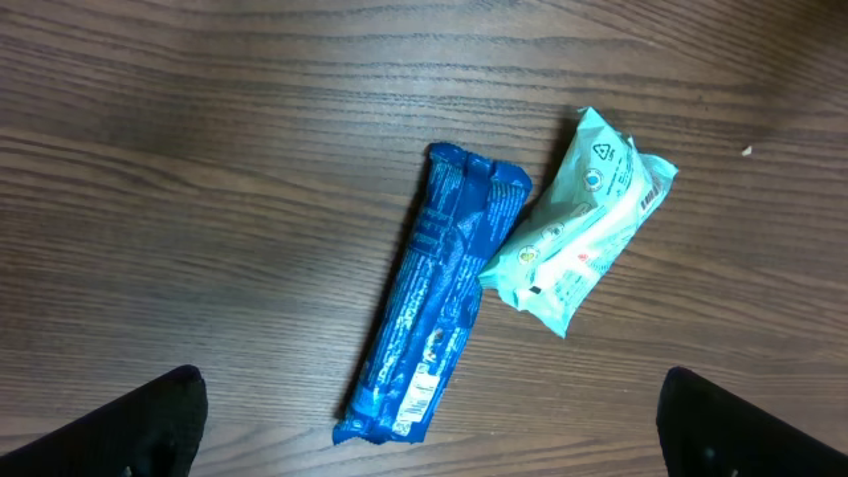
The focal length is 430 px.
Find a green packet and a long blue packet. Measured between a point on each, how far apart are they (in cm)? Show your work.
Green packet: pixel (549, 265), depth ≈ 24.7 cm
Long blue packet: pixel (478, 186), depth ≈ 23.6 cm
Offset in the image plane ≈ 6.1 cm
Depth offset = 24.7 - 23.6 = 1.1 cm
Distance = √(offset in the image plane² + depth offset²) = √(6.1² + 1.1²) = 6.2 cm
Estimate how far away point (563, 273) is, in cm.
25.2
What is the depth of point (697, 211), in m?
0.30
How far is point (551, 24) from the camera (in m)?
0.24
